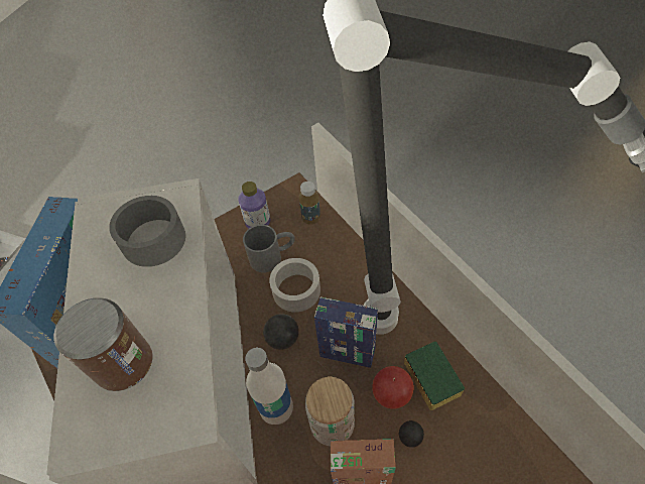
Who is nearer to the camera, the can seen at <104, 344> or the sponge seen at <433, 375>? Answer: the can
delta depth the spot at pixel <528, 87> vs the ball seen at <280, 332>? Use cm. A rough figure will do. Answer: approximately 167 cm
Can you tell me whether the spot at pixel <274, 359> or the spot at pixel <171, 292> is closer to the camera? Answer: the spot at pixel <171, 292>
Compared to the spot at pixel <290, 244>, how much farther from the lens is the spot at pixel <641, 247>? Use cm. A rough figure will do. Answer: approximately 93 cm
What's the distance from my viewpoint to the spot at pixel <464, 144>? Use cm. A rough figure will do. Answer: approximately 242 cm
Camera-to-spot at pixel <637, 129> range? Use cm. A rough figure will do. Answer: approximately 69 cm
